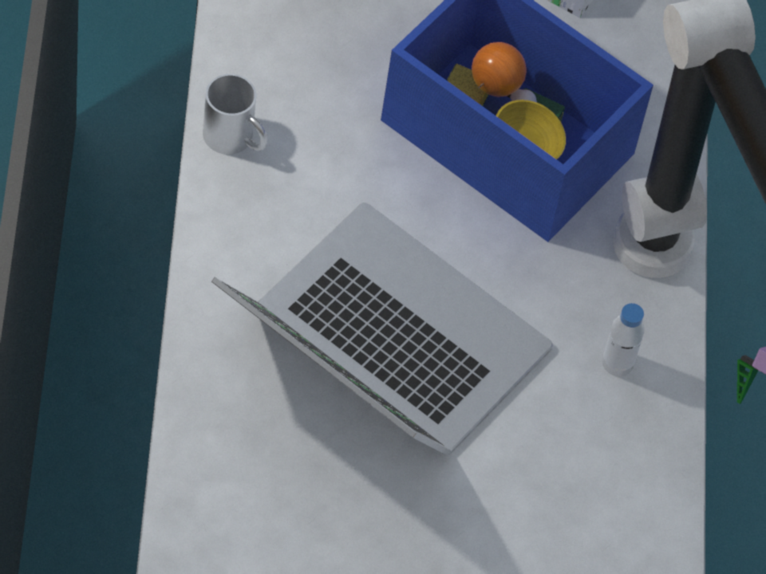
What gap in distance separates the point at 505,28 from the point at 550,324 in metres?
0.442

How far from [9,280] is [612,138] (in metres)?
0.875

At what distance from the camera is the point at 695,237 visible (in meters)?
4.570

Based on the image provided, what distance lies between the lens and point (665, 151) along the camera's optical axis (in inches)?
170.40

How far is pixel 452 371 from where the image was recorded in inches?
173.57

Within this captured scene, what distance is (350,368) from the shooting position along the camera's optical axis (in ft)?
14.426

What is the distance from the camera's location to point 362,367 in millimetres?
4400

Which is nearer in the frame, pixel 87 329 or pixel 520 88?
pixel 520 88

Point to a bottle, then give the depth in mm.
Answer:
(624, 340), 4364 mm

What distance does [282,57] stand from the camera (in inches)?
183.79

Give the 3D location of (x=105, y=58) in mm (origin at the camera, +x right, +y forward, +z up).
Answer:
(-463, 5494, 381)

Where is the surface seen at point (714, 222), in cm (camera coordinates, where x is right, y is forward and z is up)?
(54.7, 543.2, 10.7)

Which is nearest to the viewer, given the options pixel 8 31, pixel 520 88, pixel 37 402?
pixel 520 88

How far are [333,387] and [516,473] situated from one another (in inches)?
10.64

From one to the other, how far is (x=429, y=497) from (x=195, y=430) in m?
0.321

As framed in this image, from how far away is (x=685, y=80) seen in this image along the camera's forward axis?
13.773ft

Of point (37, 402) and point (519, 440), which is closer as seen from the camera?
point (519, 440)

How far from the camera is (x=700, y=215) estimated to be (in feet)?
14.580
